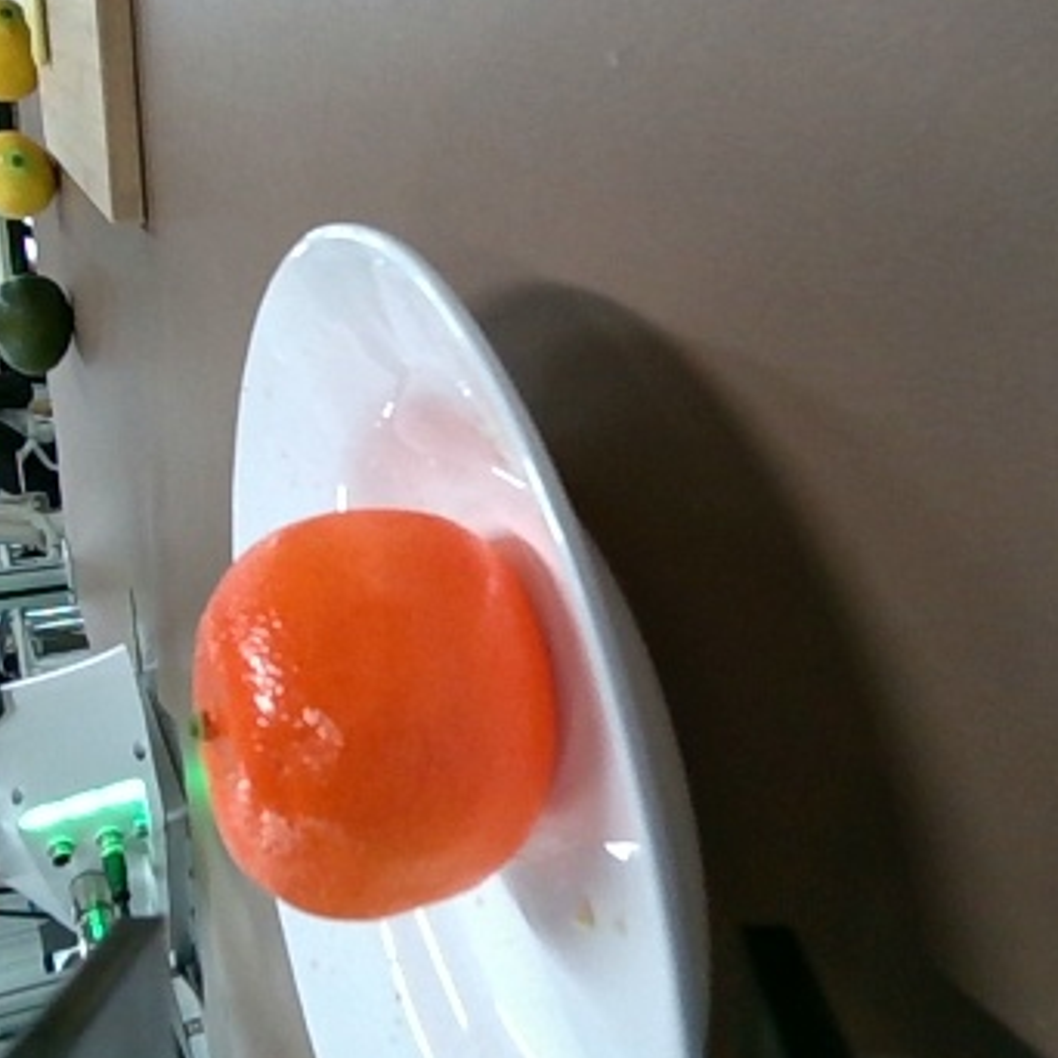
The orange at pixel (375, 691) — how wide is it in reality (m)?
0.06 metres
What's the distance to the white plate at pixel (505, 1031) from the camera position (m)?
0.25 metres
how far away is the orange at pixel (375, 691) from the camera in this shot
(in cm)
19 centimetres
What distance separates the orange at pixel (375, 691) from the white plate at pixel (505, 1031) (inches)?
4 inches
